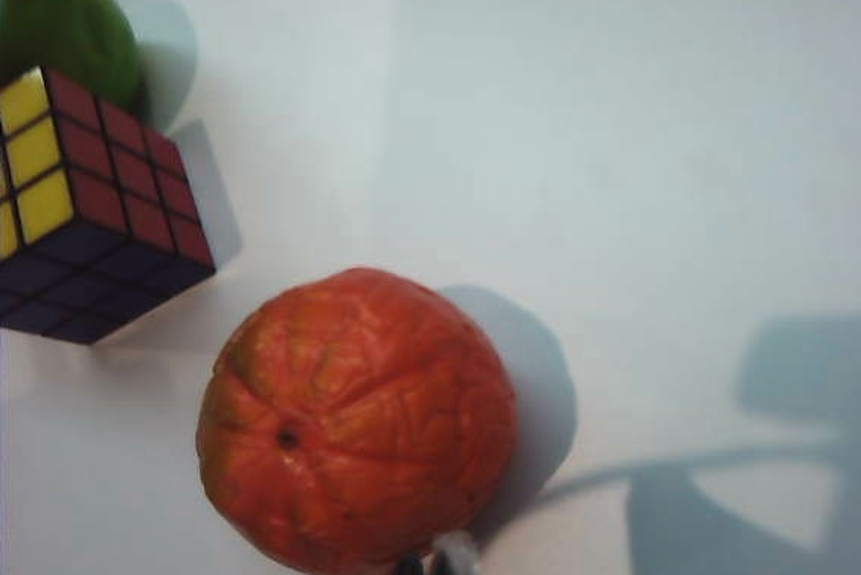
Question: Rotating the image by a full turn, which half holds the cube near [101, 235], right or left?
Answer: Left.

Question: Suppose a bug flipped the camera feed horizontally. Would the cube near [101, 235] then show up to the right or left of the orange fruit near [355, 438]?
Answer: Right.

